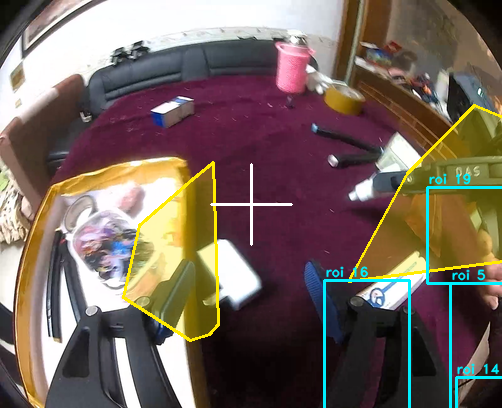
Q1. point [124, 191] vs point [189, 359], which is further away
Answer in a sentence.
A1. The more distant is point [124, 191].

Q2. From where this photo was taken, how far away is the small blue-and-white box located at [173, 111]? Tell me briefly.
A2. About 305 mm.

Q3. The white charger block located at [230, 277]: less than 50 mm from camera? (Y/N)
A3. N

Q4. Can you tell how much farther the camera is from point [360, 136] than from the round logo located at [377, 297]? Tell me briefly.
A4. Close to 205 mm.

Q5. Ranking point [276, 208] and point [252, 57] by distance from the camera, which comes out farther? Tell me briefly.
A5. Farther: point [252, 57]

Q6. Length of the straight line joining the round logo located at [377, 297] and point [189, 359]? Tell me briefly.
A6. Close to 159 mm.

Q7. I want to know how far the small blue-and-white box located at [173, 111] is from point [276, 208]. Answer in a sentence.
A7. They're about 269 mm apart.

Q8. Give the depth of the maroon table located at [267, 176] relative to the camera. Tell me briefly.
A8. About 244 mm.

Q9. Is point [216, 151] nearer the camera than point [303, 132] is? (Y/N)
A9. Y

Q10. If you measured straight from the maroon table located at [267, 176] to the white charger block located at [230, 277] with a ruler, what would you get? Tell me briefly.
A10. Around 151 mm.

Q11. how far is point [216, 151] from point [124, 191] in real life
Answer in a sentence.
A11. It's about 143 mm.

